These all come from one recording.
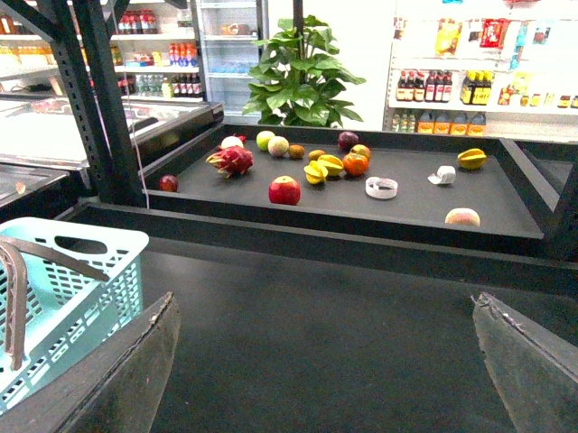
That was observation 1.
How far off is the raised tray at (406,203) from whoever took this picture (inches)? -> 41.5 in.
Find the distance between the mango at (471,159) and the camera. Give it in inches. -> 48.7 in.
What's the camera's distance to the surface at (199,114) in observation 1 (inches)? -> 56.6 in.
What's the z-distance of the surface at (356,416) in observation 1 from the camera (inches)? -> 19.9 in.
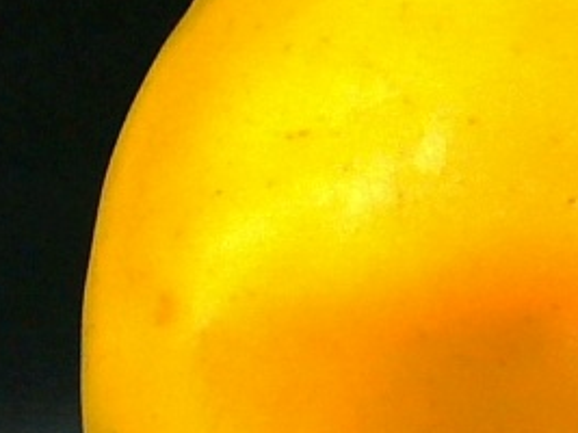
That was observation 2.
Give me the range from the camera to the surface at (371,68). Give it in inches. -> 2.4 in.
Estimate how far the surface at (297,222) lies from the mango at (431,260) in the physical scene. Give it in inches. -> 0.4 in.
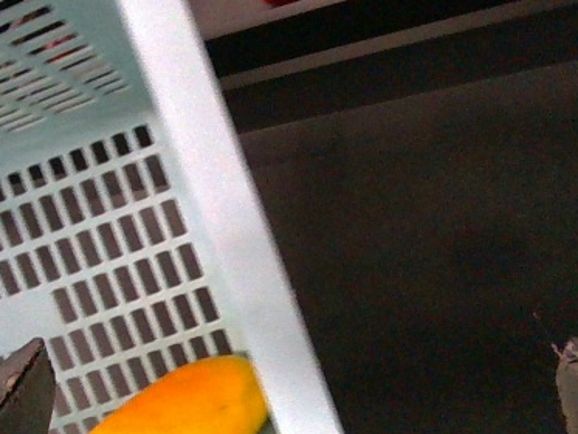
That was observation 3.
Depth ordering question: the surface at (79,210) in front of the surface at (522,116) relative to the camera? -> Yes.
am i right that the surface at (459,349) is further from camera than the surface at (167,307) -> Yes.
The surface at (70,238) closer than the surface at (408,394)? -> Yes.
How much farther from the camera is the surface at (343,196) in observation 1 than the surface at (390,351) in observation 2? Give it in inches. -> 40.9 in.
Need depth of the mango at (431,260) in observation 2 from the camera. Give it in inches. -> 2.3 in.
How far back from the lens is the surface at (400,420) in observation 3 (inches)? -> 18.6 in.
